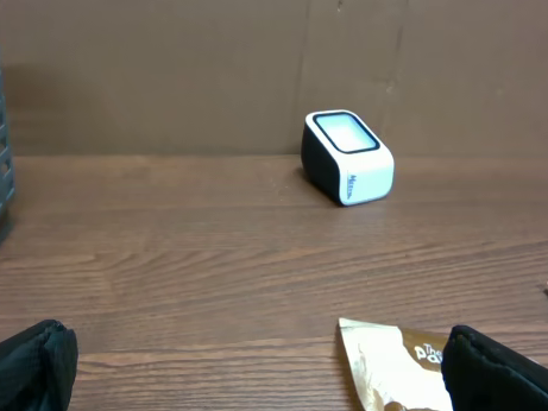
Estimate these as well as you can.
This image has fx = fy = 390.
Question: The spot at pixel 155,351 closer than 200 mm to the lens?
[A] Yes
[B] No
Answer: B

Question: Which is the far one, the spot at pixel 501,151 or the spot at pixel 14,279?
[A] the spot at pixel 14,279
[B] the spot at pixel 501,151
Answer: B

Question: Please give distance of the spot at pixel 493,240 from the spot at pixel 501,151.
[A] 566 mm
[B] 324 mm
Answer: B

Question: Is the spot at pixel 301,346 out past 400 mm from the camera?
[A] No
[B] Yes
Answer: A

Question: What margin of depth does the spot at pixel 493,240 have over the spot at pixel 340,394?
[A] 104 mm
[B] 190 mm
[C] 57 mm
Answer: B

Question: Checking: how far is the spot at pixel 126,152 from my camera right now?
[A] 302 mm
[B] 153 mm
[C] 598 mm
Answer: C

